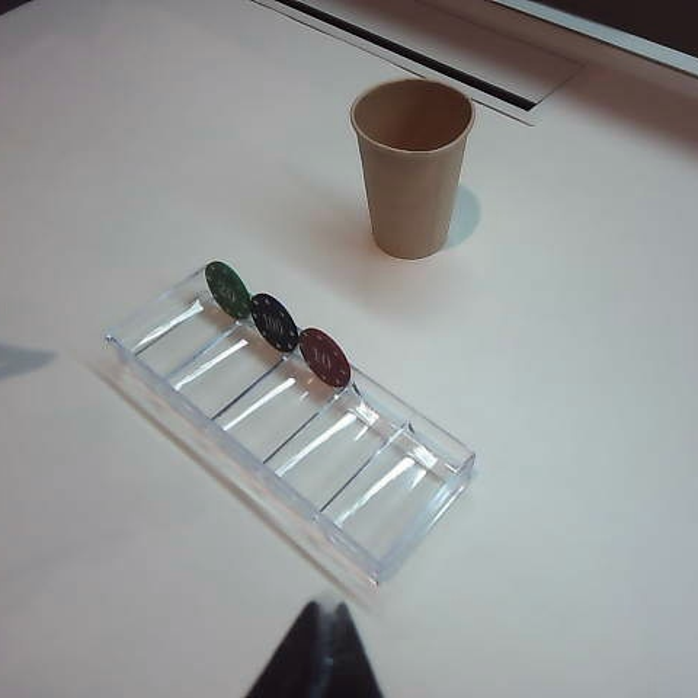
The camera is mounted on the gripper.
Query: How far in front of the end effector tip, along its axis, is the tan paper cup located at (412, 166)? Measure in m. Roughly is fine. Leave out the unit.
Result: 0.31
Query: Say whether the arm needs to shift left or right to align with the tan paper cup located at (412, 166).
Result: right
